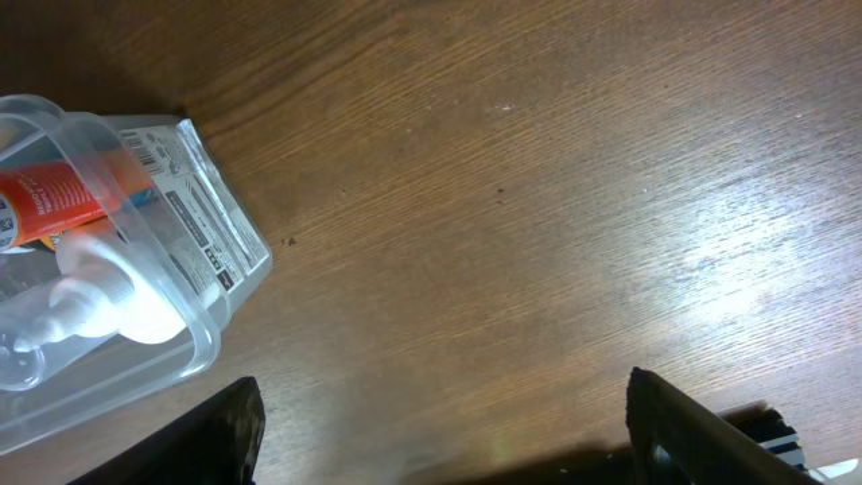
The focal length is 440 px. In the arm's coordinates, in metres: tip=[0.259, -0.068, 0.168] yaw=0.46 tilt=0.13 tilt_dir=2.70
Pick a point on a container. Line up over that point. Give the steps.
Container: pixel (144, 282)
Spot straight below the gripper: (452, 204)
Error right in the image ≈ -0.127 m
Error up in the image ≈ -0.013 m
Image right, in the arm's axes = (cos(yaw), sin(yaw)) = (cos(0.46), sin(0.46)) = (0.896, 0.444)
Image up, in the arm's axes = (-sin(yaw), cos(yaw)) = (-0.444, 0.896)
Move = error right × image right + error up × image up = -0.127 × (0.896, 0.444) + (-0.013) × (-0.444, 0.896) = (-0.108, -0.068) m
Goal = tip + move = (0.259, -0.068) + (-0.108, -0.068) = (0.151, -0.136) m
Distance to move = √((-0.108)² + (-0.068)²) = 0.128 m
Lined up to begin with (within 0.02 m)? 0.128 ≥ 0.02, so no
